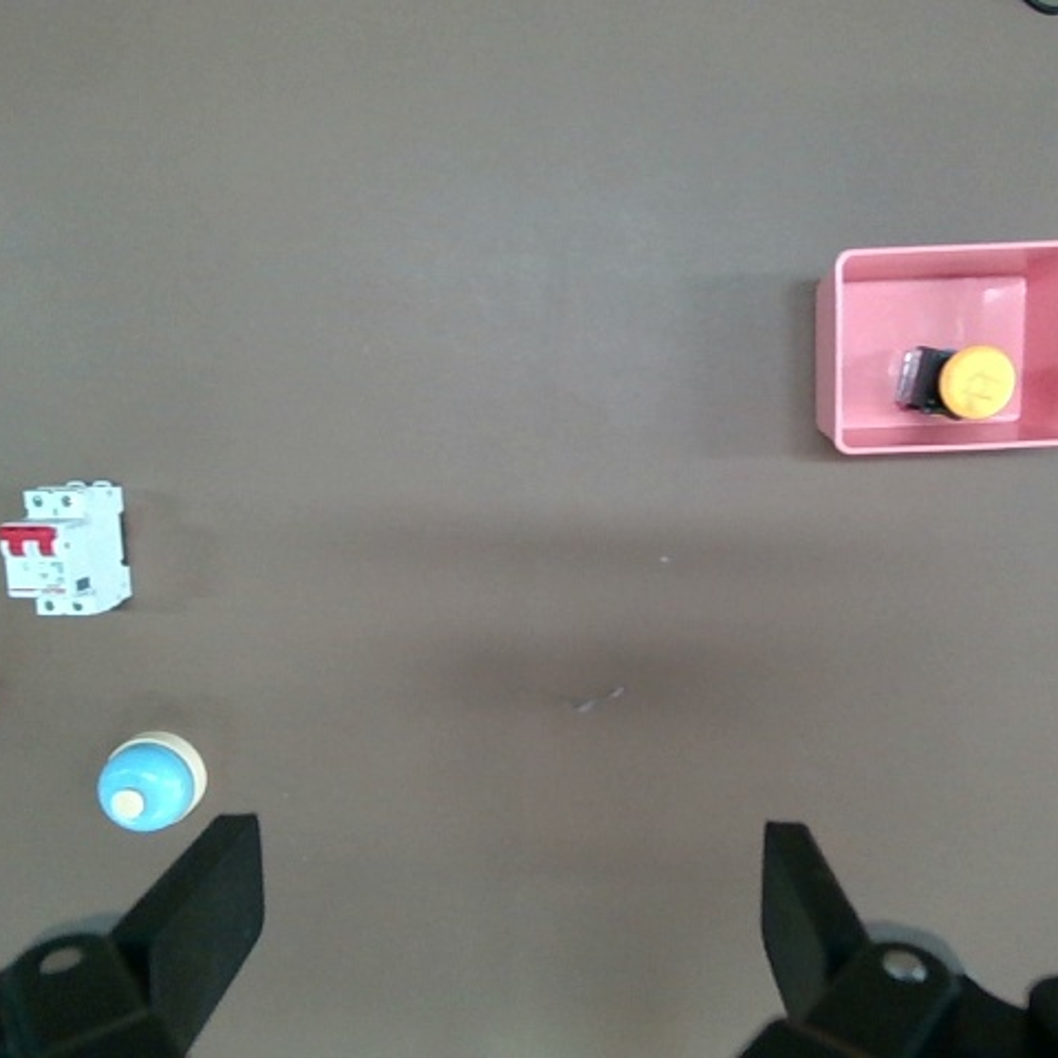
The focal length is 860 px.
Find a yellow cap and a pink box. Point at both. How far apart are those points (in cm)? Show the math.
Yellow cap: pixel (979, 375), depth ≈ 44.8 cm
Pink box: pixel (1028, 298), depth ≈ 51.6 cm
Offset across the image ≈ 8.6 cm
Depth offset = 51.6 - 44.8 = 6.8 cm
Straight-line distance = sqrt(offset across the image^2 + depth offset^2) = sqrt(8.6^2 + 6.8^2) = 11.0 cm
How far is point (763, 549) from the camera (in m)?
0.548
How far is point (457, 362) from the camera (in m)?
0.532
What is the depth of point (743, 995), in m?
0.600
